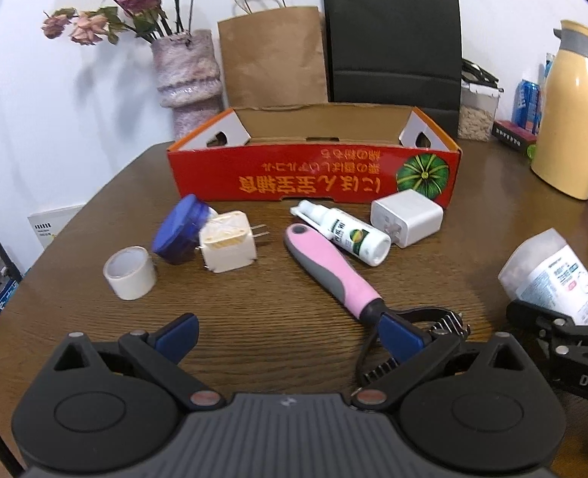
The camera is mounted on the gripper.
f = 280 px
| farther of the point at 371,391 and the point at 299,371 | the point at 299,371 |
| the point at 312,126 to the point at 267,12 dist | 25.1 cm |
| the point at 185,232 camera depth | 21.7 cm |
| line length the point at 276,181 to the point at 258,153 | 3.7 cm |
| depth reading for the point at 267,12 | 40.5 cm |
